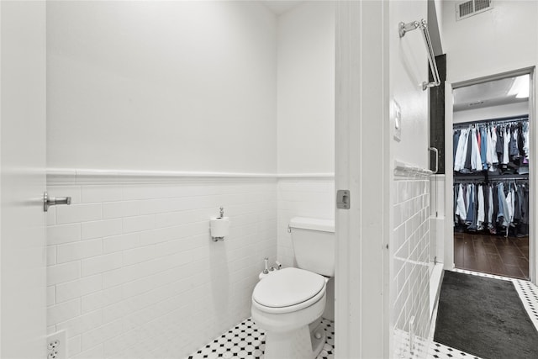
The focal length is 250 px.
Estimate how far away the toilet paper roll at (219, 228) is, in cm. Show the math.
Edge pixels: (219, 217), (219, 238)
Real size: about 12.4 cm
Size in pixels = 238 - 217 = 21 px
Distance = focal length * real size / size in pixels = 250 * 12.4 / 21 = 147.6 cm
